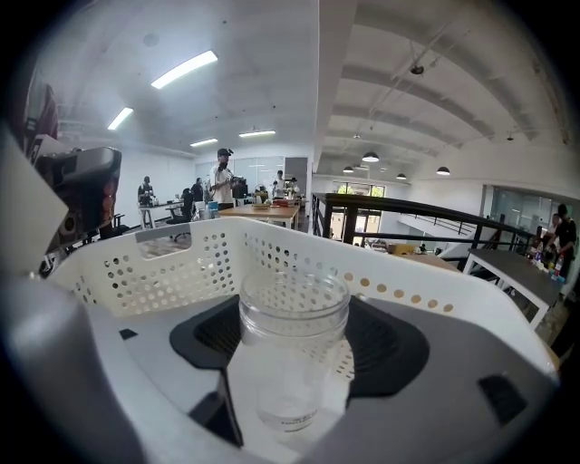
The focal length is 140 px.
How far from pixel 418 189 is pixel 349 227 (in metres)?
7.592

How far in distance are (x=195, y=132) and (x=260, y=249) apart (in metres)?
7.064

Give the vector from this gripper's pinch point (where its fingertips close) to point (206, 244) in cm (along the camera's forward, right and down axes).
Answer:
(9.9, -14.1, -3.1)

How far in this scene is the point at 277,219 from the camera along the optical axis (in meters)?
1.471

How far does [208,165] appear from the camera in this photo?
5.537 m

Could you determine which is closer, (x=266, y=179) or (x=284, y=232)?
(x=284, y=232)

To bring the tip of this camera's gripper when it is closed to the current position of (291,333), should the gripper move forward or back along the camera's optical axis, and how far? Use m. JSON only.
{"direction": "back", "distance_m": 0.046}

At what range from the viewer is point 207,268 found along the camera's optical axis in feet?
0.695

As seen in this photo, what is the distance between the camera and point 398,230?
7590mm

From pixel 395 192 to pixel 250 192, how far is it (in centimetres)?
750.3

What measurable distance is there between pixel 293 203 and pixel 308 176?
3378 millimetres

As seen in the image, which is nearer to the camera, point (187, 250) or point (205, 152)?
point (187, 250)

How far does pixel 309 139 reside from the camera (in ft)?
14.927

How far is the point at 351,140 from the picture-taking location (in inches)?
189.05

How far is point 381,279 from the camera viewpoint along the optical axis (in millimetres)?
105

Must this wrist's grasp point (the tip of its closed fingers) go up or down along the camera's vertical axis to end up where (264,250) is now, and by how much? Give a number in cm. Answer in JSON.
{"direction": "up", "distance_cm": 2.4}

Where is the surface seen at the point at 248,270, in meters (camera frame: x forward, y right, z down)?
(0.243, -0.086, 0.073)

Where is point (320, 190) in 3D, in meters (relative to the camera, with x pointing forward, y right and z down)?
(7.156, 1.353, -2.155)

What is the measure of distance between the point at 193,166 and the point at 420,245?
13778mm

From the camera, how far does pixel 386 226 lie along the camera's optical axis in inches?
302.33

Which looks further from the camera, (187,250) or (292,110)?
(292,110)

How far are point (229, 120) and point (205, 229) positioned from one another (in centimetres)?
576.2

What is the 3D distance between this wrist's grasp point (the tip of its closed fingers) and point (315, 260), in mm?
54

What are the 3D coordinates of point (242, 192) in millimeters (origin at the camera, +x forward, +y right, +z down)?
(4791, -1937, -1414)

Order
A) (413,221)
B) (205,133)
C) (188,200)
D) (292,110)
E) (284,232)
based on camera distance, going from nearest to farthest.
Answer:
1. (284,232)
2. (188,200)
3. (292,110)
4. (205,133)
5. (413,221)

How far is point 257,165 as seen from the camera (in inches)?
204.09

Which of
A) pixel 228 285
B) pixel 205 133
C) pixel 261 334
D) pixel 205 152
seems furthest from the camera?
pixel 205 152
